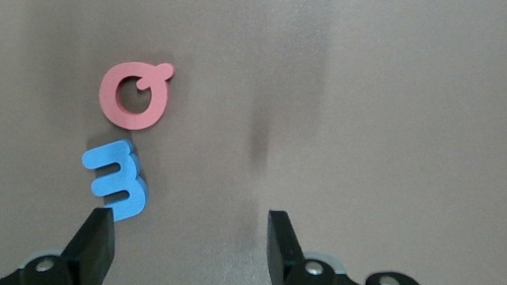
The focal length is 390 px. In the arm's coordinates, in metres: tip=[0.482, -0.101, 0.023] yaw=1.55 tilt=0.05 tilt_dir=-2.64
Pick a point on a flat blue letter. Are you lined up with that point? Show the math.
Flat blue letter: at (119, 180)
Going straight down, the gripper lands at: (196, 212)
Offset right in the image ≈ -0.036 m
Offset up in the image ≈ 0.019 m
Image right, in the arm's axes = (cos(yaw), sin(yaw)) = (cos(1.55), sin(1.55)) = (0.021, 1.000)
Image up, in the arm's axes = (-sin(yaw), cos(yaw)) = (-1.000, 0.021)
Move = offset right × image right + offset up × image up = -0.036 × (0.021, 1.000) + 0.019 × (-1.000, 0.021) = (-0.020, -0.036) m
Goal = tip + move = (0.482, -0.101) + (-0.020, -0.036) = (0.462, -0.137) m
Length of the move = √((-0.020)² + (-0.036)²) = 0.041 m
Lined up (within 0.02 m)? 0.041 ≥ 0.02, so no
